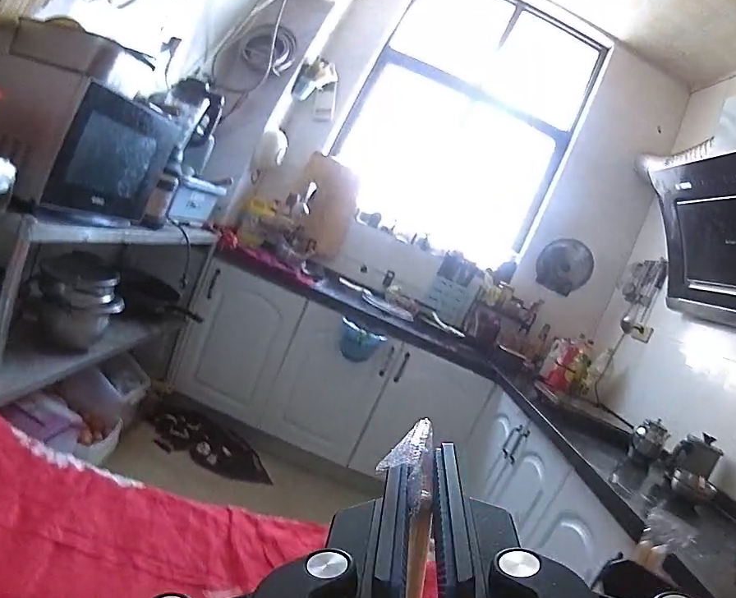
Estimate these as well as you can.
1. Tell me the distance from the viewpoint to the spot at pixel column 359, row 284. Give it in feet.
It's 8.2 feet away.
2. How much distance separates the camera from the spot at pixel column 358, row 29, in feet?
About 8.0 feet.
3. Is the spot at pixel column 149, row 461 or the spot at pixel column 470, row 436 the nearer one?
The closer one is the spot at pixel column 149, row 461.
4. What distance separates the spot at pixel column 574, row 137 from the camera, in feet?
8.1 feet or so.
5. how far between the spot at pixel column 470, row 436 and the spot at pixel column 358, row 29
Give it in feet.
About 6.9 feet, straight-line.
